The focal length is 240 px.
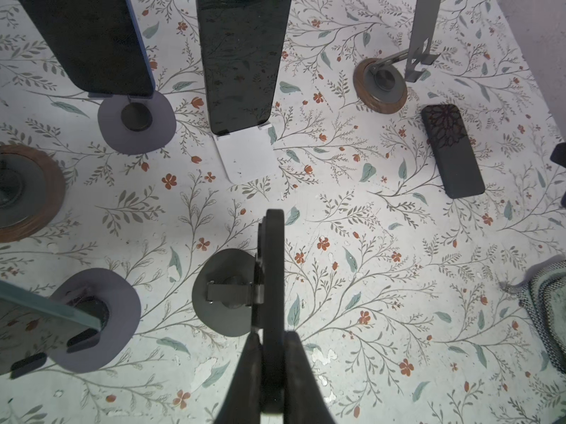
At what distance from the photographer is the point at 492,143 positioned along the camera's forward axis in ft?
1.390

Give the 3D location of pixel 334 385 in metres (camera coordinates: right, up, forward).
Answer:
(0.057, -0.180, 0.267)

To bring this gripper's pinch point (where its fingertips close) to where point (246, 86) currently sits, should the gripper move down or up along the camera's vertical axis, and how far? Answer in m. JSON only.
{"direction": "up", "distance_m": 0.162}

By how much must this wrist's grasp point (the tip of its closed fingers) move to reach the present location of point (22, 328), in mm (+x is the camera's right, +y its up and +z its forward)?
(-145, -13, 36)

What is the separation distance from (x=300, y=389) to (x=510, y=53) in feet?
2.357

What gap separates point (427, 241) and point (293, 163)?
0.217 metres

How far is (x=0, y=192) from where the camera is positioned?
0.712 ft

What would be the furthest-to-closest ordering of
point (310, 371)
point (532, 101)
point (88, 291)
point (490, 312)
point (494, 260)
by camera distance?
point (532, 101)
point (494, 260)
point (490, 312)
point (88, 291)
point (310, 371)

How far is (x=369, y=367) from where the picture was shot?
0.922ft

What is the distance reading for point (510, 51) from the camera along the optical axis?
0.501 metres

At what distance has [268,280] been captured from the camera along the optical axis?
8.7 centimetres

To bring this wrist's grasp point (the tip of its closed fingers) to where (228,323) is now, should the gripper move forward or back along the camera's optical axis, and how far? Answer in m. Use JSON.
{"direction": "forward", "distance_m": 0.157}

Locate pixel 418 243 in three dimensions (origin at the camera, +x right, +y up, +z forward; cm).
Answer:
(18.7, -4.2, 33.7)

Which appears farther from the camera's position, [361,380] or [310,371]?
[361,380]

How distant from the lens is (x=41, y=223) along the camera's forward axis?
226 mm

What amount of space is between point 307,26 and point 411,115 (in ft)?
0.703

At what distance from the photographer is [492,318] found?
34.1 centimetres

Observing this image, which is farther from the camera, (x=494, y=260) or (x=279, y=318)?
(x=494, y=260)

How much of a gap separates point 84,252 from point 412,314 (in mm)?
384

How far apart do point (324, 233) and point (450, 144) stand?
0.259 m

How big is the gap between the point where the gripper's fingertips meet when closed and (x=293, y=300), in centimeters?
18.8

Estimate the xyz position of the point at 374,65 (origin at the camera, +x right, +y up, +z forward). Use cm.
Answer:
(13.7, 20.8, 36.3)

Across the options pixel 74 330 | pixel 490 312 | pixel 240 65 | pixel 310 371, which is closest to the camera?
pixel 310 371

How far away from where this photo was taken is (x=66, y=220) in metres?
0.236

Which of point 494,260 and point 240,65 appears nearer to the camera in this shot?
point 240,65

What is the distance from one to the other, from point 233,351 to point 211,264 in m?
0.087

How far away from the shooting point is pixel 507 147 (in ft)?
1.415
